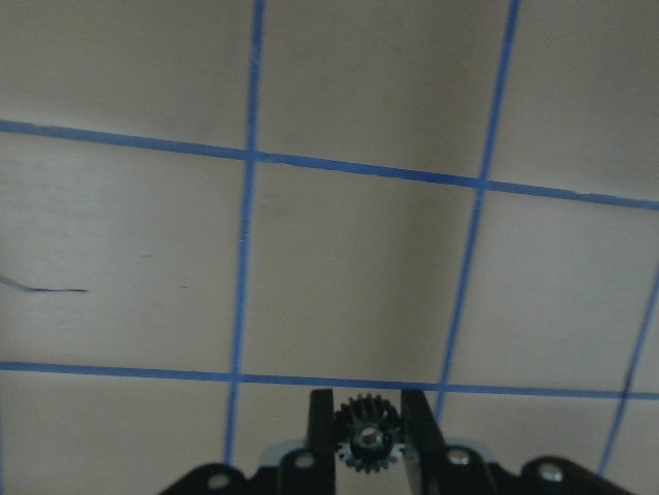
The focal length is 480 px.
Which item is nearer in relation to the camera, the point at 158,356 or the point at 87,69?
the point at 87,69

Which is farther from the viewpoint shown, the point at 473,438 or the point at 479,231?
the point at 473,438

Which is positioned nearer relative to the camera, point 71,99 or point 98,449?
point 71,99

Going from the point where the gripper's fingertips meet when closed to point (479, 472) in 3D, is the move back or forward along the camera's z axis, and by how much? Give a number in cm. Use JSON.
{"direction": "back", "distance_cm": 5.2}

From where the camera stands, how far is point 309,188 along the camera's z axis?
476 mm

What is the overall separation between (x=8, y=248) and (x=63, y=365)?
0.131m

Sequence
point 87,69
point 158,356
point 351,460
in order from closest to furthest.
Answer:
1. point 351,460
2. point 87,69
3. point 158,356

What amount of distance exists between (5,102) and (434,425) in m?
0.464

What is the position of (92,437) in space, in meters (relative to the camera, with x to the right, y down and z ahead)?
(-0.260, 0.206, 0.519)

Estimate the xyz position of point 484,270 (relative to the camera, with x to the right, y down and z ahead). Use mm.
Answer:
(168, 25, 525)

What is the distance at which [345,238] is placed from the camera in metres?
0.495

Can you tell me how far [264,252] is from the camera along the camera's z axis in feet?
1.600

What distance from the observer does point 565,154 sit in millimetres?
501

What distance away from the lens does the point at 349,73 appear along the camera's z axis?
1.482 ft

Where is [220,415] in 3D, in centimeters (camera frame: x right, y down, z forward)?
(-12.3, 18.6, 53.1)

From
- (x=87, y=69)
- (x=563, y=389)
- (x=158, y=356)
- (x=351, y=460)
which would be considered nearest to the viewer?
(x=351, y=460)

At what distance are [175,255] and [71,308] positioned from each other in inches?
4.62

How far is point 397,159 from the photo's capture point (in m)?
0.480

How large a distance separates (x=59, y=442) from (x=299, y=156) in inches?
15.82

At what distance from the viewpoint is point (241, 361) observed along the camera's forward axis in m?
0.517

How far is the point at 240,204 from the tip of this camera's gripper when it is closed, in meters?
0.342

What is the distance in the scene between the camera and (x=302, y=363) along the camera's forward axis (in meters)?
0.527

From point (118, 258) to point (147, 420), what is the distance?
0.185 meters

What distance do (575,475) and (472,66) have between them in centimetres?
43.4

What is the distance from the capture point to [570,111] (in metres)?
0.489

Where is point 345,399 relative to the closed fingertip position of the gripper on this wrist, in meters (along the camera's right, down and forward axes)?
(0.004, 0.115, 0.386)

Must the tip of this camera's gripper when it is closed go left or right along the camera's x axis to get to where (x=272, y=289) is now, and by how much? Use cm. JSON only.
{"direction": "left", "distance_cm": 7.4}
